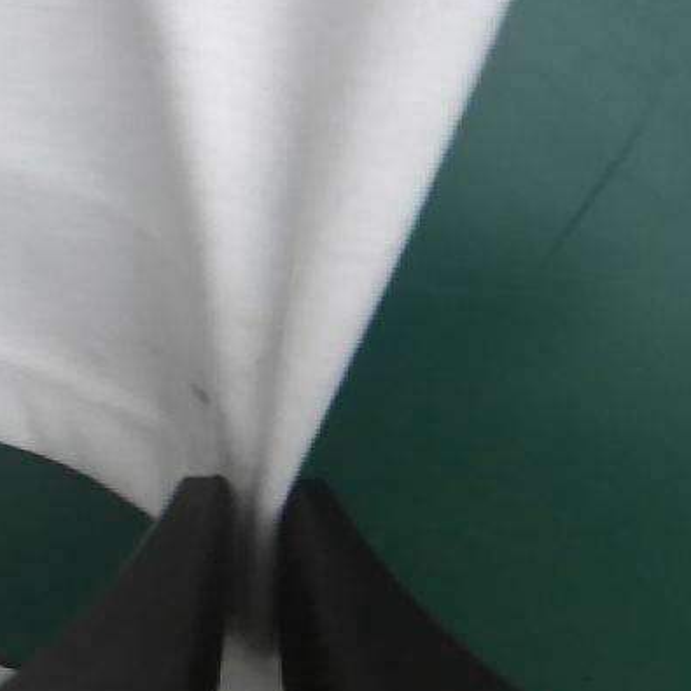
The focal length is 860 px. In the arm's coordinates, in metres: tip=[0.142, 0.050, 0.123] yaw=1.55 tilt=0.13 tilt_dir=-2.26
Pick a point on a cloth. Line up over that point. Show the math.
Cloth: pixel (35, 161)
Spot straight below the gripper: (252, 539)
Offset right in the picture ≈ -0.045 m
Offset up in the picture ≈ 0.047 m
Picture right, in the arm's axes = (cos(yaw), sin(yaw)) = (cos(1.55), sin(1.55)) = (0.021, 1.000)
Picture up, in the arm's axes = (-sin(yaw), cos(yaw)) = (-1.000, 0.021)
Move = offset right × picture right + offset up × picture up = -0.045 × (0.021, 1.000) + 0.047 × (-1.000, 0.021) = (-0.048, -0.044) m
New position = tip + move = (0.142, 0.050) + (-0.048, -0.044) = (0.094, 0.006) m
Length of the move = √((-0.048)² + (-0.044)²) = 0.065 m
Lined up before moving (within 0.02 m)? 0.065 ≥ 0.02, so no
